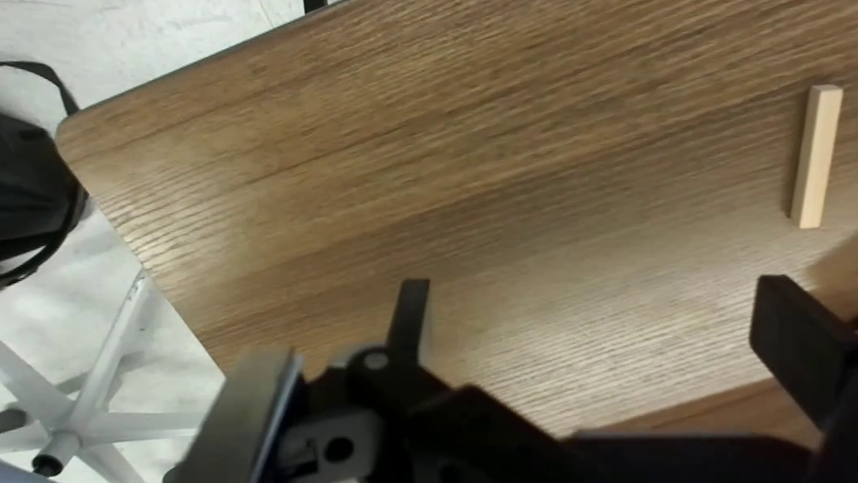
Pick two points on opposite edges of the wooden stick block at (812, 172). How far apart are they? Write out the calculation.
Actual span ~ 7.1 cm
Edge pixels: (803, 228), (827, 84)
Apparent span = sqrt((827 - 803)**2 + (228 - 84)**2) = 146 px
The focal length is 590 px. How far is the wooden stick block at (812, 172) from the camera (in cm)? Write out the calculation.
Distance from the camera = focal length * actual span / apparent span = 590 * 7.1 / 146 = 28.7 cm
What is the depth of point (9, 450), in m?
1.022
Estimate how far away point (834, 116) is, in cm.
27.5
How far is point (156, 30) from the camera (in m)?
0.938
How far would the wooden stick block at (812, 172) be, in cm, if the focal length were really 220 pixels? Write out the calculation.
Distance from the camera = focal length * actual span / apparent span = 220 * 7.1 / 146 = 10.7 cm
